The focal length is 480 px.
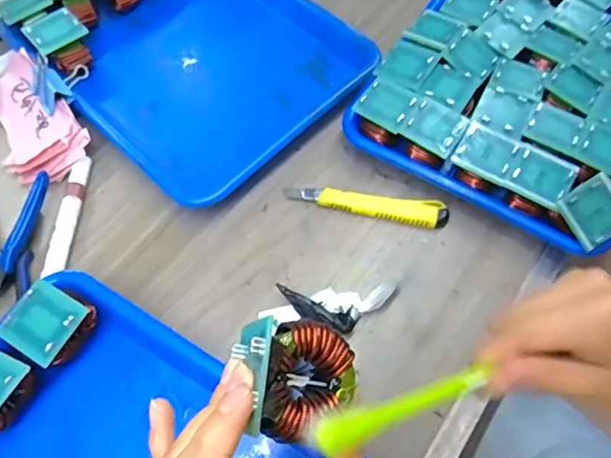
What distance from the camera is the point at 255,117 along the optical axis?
0.488 m

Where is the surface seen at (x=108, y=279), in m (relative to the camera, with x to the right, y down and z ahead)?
(-0.160, 0.042, 0.405)

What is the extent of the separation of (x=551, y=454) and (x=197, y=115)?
0.458 meters

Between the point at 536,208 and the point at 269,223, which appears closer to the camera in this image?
the point at 536,208

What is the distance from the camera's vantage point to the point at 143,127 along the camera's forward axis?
1.639 feet

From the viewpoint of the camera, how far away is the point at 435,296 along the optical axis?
1.263 feet

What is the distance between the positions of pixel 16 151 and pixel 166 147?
0.423 feet

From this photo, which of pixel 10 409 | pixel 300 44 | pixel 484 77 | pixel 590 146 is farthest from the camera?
pixel 300 44

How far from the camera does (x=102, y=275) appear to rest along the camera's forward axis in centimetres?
40.8

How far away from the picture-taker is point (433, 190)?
0.419 meters

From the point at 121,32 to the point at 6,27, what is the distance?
0.352 feet

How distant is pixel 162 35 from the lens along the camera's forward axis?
1.807ft

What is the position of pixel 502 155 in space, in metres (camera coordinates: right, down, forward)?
(0.161, -0.060, 0.388)

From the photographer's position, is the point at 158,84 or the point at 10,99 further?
the point at 158,84

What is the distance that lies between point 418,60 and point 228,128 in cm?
19.6

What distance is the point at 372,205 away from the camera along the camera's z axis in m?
0.414

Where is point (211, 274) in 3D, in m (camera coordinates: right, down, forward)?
(-0.077, 0.038, 0.403)

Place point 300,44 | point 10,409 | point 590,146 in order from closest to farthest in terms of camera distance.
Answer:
point 10,409 < point 590,146 < point 300,44

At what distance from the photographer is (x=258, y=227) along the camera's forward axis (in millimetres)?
420

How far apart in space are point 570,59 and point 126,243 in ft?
1.443

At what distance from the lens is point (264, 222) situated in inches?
16.65

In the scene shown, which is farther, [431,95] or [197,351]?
[431,95]

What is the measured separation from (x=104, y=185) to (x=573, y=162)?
15.93 inches
